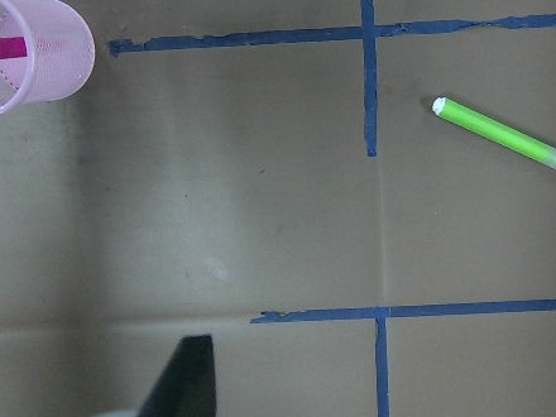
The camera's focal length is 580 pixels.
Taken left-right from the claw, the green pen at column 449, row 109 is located 69 mm to the right.
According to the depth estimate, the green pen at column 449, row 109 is 463 mm from the camera.
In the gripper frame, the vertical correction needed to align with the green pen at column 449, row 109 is 50 mm up.
